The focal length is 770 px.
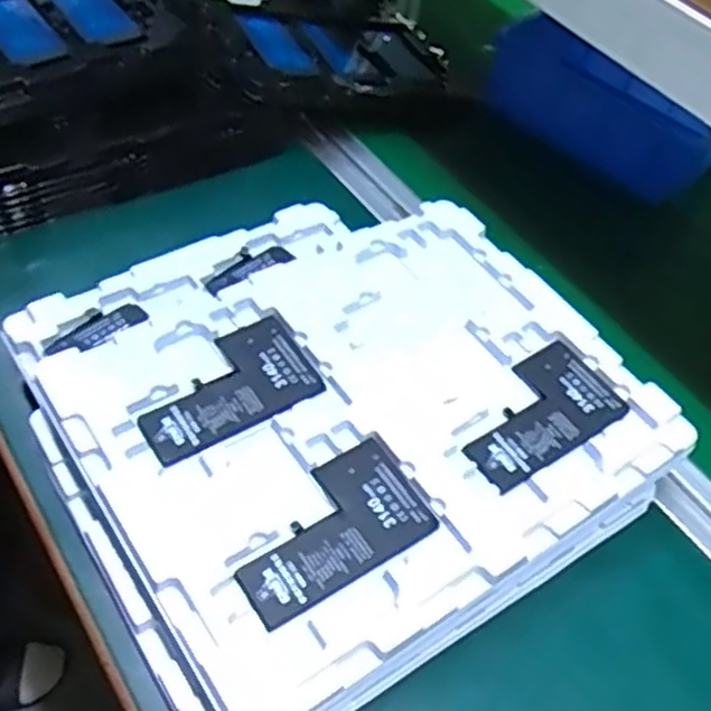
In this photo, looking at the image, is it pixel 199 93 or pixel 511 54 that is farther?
pixel 511 54

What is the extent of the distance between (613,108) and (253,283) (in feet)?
1.073

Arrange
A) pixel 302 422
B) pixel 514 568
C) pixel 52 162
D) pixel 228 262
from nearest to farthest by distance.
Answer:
pixel 514 568
pixel 302 422
pixel 228 262
pixel 52 162

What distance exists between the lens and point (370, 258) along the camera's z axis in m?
0.477

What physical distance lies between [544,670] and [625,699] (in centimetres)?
4.0

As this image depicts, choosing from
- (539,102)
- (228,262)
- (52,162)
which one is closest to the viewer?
(228,262)

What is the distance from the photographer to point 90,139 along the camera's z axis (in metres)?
0.557

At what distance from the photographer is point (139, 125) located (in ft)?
1.863

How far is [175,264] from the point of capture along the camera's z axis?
0.480 metres

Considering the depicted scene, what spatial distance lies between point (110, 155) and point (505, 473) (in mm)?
353

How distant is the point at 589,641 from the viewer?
380mm

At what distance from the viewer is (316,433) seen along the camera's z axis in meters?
0.390

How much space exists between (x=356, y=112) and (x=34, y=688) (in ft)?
2.699

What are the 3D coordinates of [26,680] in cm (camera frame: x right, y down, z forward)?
(-42.3, 41.7, 97.5)

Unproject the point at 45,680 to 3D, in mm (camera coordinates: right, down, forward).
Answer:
(-402, 421, 984)

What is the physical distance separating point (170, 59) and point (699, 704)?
53.0cm

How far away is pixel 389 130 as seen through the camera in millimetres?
645

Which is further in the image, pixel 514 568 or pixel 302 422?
pixel 302 422

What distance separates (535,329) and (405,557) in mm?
164

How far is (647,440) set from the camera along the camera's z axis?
404 mm

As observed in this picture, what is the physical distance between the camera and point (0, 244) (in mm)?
538

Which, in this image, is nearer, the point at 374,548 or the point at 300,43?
the point at 374,548

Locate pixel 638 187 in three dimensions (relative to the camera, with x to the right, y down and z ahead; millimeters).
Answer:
(224, -133, 621)
